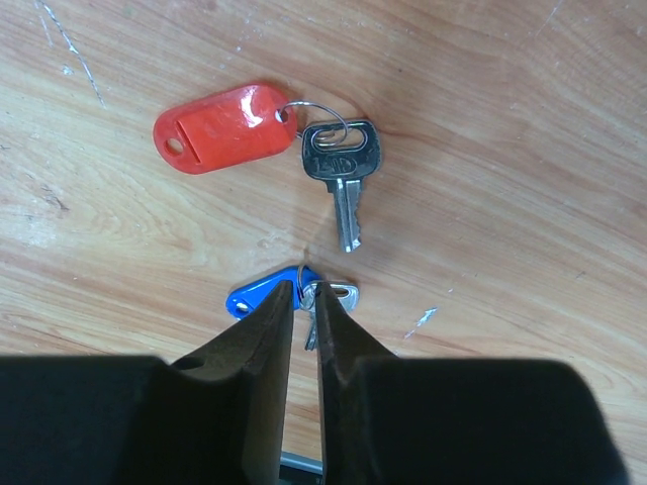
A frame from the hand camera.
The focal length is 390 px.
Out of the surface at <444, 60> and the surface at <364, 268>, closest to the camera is the surface at <444, 60>.
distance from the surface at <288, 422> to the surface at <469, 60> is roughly twenty-three centimetres
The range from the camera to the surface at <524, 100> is eleven centimetres.
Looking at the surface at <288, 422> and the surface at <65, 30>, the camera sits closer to the surface at <65, 30>.
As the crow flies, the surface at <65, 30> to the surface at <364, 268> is twelve centimetres.
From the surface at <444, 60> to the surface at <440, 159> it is three centimetres.
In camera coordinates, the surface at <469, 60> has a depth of eleven centimetres.
